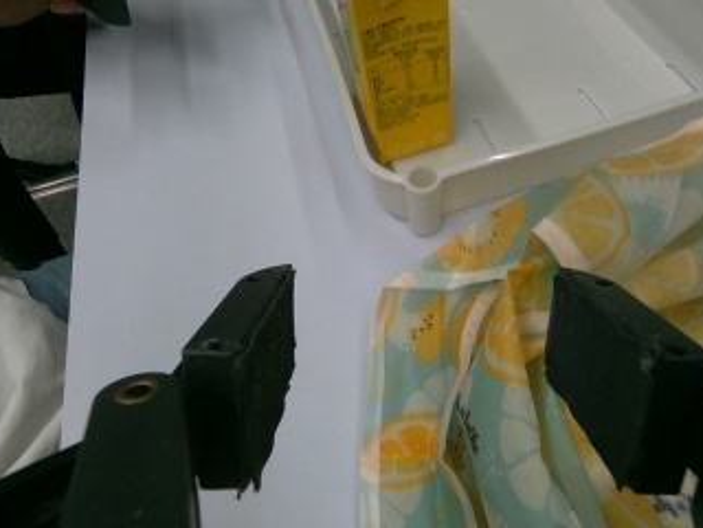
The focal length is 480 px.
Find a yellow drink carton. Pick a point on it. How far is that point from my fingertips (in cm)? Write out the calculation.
Where the fingertips would meet: at (412, 292), depth ≈ 11.2 cm
Yellow drink carton: at (396, 29), depth ≈ 20.1 cm
Ahead = object depth - fingertip depth = 20.1 - 11.2 = 8.9 cm
Right of the fingertips ≈ 0.0 cm
Down from the fingertips ≈ -10.5 cm
Straight-line distance = sqrt(ahead^2 + right^2 + down^2) = sqrt(8.9^2 + 0.0^2 + (-10.5)^2) = 13.8 cm
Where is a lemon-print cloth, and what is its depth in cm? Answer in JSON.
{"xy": [682, 218], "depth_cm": 15.4}
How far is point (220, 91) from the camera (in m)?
0.32
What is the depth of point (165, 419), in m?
0.06
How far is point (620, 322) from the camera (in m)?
0.08
